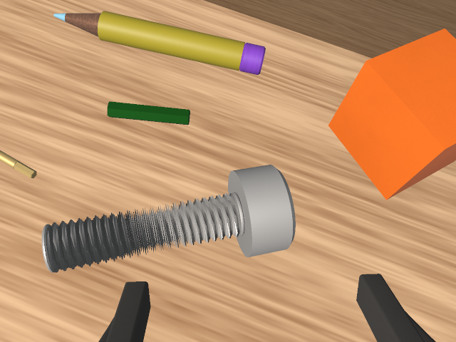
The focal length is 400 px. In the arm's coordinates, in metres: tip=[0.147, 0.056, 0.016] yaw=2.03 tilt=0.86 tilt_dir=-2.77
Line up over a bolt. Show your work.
Bolt: at (236, 214)
Spot straight below the gripper: (231, 317)
Gap right in the image ~ 0.001 m
Gap up in the image ~ 0.038 m
Image right, in the arm's axes = (cos(yaw), sin(yaw)) = (cos(2.03), sin(2.03)) = (-0.443, 0.896)
Image up, in the arm's axes = (-sin(yaw), cos(yaw)) = (-0.896, -0.443)
Move = gap right * image right + gap up * image up = 0.001 * (-0.443, 0.896) + 0.038 * (-0.896, -0.443) = (-0.034, -0.016) m
New position = tip + move = (0.147, 0.056) + (-0.034, -0.016) = (0.113, 0.040) m
Length of the move = sqrt((-0.034)**2 + (-0.016)**2) = 0.038 m
Lined up to begin with (within 0.02 m)? 0.038 >= 0.02, so no
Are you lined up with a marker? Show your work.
Marker: at (169, 40)
Spot straight below the gripper: (231, 317)
Gap right in the image ~ -0.031 m
Gap up in the image ~ 0.146 m
Image right, in the arm's axes = (cos(yaw), sin(yaw)) = (cos(2.03), sin(2.03)) = (-0.443, 0.896)
Image up, in the arm's axes = (-sin(yaw), cos(yaw)) = (-0.896, -0.443)
Move = gap right * image right + gap up * image up = -0.031 * (-0.443, 0.896) + 0.146 * (-0.896, -0.443) = (-0.117, -0.092) m
New position = tip + move = (0.147, 0.056) + (-0.117, -0.092) = (0.030, -0.036) m
Length of the move = sqrt((-0.117)**2 + (-0.092)**2) = 0.149 m
Lined up (within 0.02 m)? 0.149 >= 0.02, so no
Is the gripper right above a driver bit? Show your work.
Driver bit: at (148, 112)
Spot straight below the gripper: (231, 317)
Gap right in the image ~ -0.041 m
Gap up in the image ~ 0.100 m
Image right, in the arm's axes = (cos(yaw), sin(yaw)) = (cos(2.03), sin(2.03)) = (-0.443, 0.896)
Image up, in the arm's axes = (-sin(yaw), cos(yaw)) = (-0.896, -0.443)
Move = gap right * image right + gap up * image up = -0.041 * (-0.443, 0.896) + 0.100 * (-0.896, -0.443) = (-0.071, -0.081) m
New position = tip + move = (0.147, 0.056) + (-0.071, -0.081) = (0.076, -0.025) m
Length of the move = sqrt((-0.071)**2 + (-0.081)**2) = 0.108 m
Lined up (within 0.02 m)? 0.108 >= 0.02, so no
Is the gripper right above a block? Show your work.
Block: at (402, 113)
Spot straight below the gripper: (231, 317)
Gap right in the image ~ 0.072 m
Gap up in the image ~ 0.076 m
Image right, in the arm's axes = (cos(yaw), sin(yaw)) = (cos(2.03), sin(2.03)) = (-0.443, 0.896)
Image up, in the arm's axes = (-sin(yaw), cos(yaw)) = (-0.896, -0.443)
Move = gap right * image right + gap up * image up = 0.072 * (-0.443, 0.896) + 0.076 * (-0.896, -0.443) = (-0.100, 0.031) m
New position = tip + move = (0.147, 0.056) + (-0.100, 0.031) = (0.047, 0.087) m
Length of the move = sqrt((-0.100)**2 + 0.031**2) = 0.105 m
Lined up (within 0.02 m)? 0.105 >= 0.02, so no
